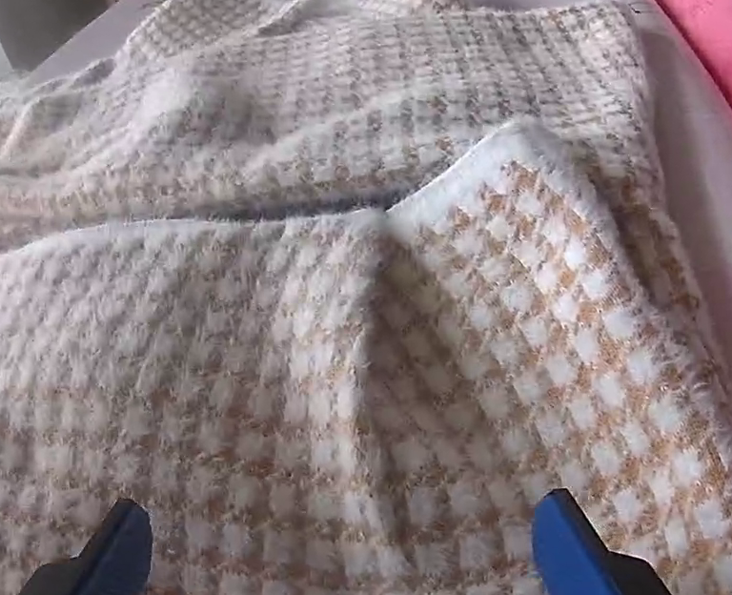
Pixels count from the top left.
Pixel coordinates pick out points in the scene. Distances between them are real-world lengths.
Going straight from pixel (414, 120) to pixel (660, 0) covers 32 centimeters.
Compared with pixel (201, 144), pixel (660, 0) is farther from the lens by 14 centimeters.
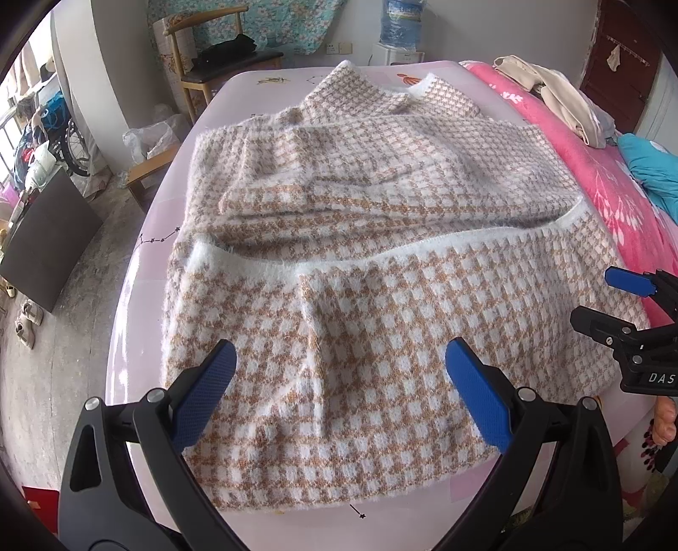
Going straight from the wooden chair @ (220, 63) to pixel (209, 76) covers 18 centimeters.
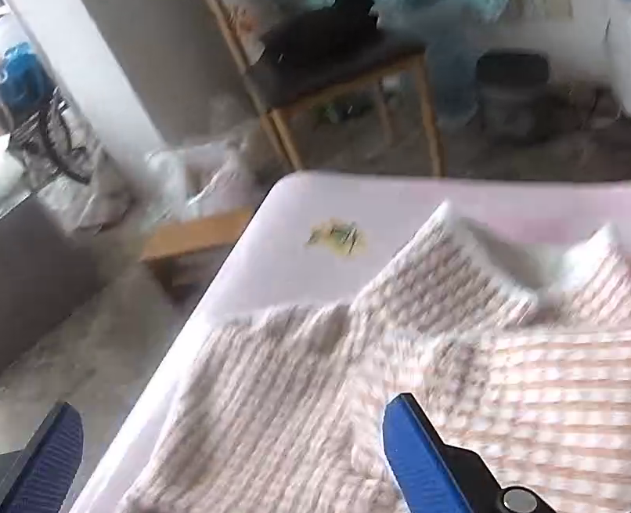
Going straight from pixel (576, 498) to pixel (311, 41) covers 109 centimeters.
